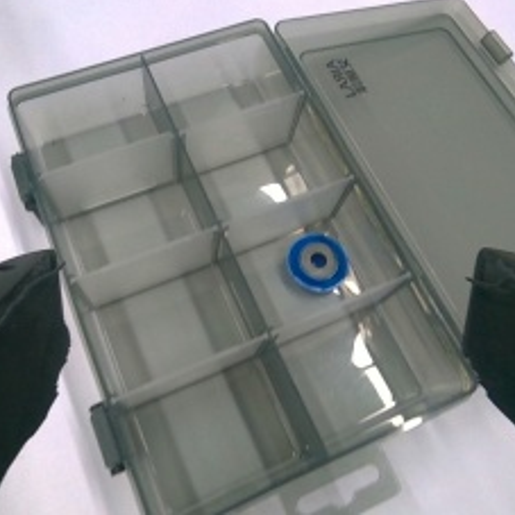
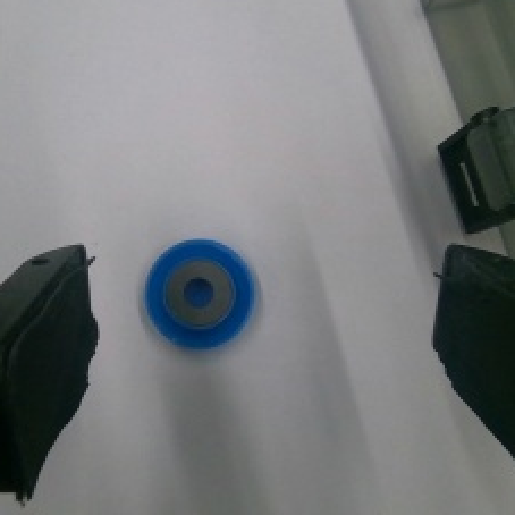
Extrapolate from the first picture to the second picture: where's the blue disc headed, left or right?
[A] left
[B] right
A
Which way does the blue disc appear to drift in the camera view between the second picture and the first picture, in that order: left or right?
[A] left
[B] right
B
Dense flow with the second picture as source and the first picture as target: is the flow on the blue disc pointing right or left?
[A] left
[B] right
B
